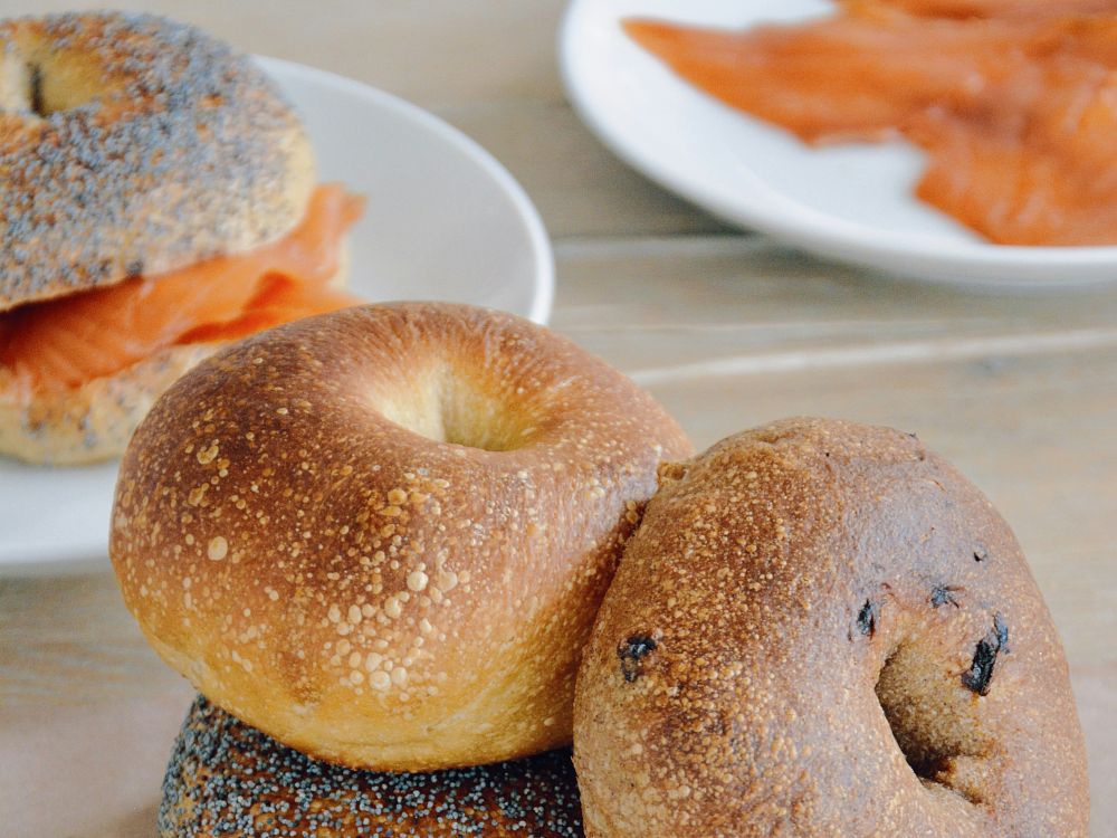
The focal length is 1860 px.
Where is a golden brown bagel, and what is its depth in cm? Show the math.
Position in the image: (387, 531)
Opposite edges: (118, 575), (686, 450)
Size in pixels = sqrt((686 - 118)^2 + (575 - 450)^2) = 582 px
Physical size: about 10.2 cm
Distance from the camera = focal length * physical size / size in pixels = 1860 * 10.2 / 582 = 32.6 cm
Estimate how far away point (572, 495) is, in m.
0.330
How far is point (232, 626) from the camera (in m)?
0.321
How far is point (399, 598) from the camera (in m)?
0.314
